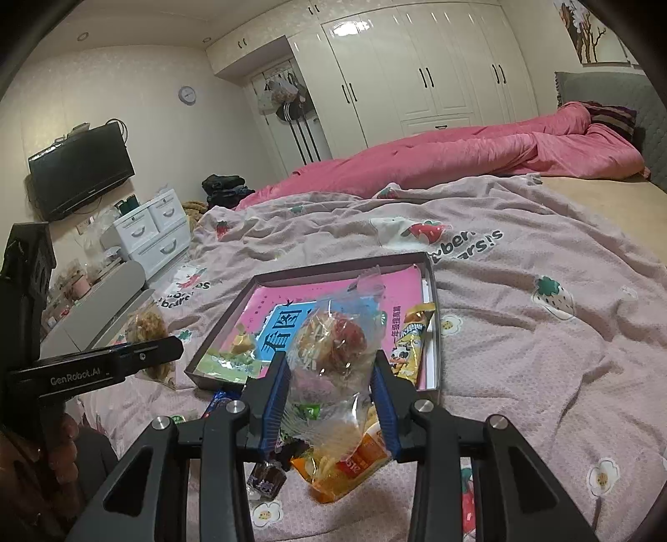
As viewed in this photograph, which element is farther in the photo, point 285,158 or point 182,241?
point 285,158

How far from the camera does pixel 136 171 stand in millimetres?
1366

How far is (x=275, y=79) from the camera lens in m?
2.417

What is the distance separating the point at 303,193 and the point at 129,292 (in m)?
1.096

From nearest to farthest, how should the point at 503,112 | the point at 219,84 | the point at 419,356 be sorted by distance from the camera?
the point at 419,356
the point at 503,112
the point at 219,84

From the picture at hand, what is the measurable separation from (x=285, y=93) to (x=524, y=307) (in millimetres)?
3512

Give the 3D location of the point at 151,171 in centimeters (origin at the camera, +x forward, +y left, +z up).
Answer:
(151.1, 143.2, 95.8)

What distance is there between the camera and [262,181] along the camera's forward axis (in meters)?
2.970

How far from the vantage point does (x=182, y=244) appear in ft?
4.894

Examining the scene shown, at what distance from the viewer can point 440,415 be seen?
69mm

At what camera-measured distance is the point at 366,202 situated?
612mm

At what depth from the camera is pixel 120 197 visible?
1266mm

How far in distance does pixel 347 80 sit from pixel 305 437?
9.263 ft

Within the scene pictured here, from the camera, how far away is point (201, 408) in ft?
0.887

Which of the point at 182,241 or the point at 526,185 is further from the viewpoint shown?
the point at 182,241

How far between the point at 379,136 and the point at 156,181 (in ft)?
6.995

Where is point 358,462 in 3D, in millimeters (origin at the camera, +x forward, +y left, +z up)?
(159, -21, -126)

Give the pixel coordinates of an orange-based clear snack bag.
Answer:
(334, 375)
